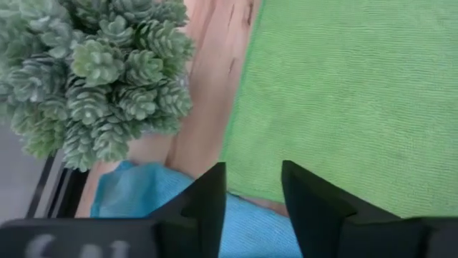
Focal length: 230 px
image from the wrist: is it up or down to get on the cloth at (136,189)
down
